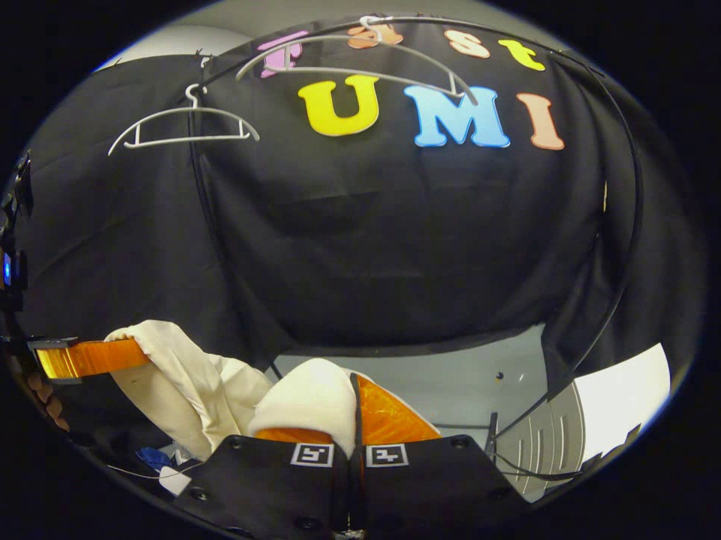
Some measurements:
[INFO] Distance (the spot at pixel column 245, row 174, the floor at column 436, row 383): 1439 mm.
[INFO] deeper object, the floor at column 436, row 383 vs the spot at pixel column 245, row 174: The floor at column 436, row 383.
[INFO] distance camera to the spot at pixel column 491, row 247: 906 mm.
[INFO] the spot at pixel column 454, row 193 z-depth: 804 mm.
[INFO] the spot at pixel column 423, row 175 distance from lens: 789 mm.
